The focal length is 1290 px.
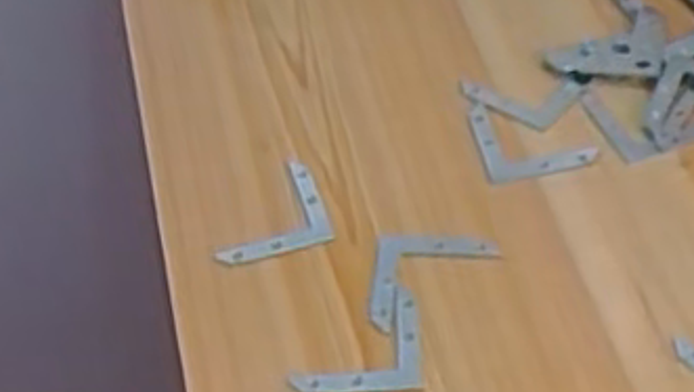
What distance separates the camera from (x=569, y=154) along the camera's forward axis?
1.588 ft

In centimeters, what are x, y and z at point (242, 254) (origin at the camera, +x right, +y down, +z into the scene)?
(-3.7, 2.1, 46.2)

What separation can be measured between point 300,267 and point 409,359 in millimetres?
59

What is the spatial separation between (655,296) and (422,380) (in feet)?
0.276

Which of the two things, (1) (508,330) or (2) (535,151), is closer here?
(1) (508,330)

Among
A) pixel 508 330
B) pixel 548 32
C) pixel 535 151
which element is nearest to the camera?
pixel 508 330

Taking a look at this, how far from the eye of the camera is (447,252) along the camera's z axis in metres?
0.450

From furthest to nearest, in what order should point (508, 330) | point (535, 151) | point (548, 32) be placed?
point (548, 32) > point (535, 151) > point (508, 330)

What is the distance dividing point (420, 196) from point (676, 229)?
9.4 cm

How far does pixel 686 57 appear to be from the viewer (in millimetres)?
514

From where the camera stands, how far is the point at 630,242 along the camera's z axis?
1.458 ft

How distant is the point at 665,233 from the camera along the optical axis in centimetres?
44.5

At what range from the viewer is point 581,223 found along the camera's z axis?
45.3cm

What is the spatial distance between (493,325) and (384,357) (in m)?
0.038

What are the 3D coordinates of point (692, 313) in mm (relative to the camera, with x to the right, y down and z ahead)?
(115, 39, 419)

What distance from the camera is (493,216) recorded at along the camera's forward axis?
0.461m

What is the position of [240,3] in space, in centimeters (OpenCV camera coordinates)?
(-4.7, -8.5, 57.9)

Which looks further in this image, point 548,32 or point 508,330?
point 548,32

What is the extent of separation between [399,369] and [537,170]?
0.108m

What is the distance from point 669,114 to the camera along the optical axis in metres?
0.492

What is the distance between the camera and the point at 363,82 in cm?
52.6

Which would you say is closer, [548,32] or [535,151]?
[535,151]

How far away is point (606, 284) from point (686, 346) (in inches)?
1.41
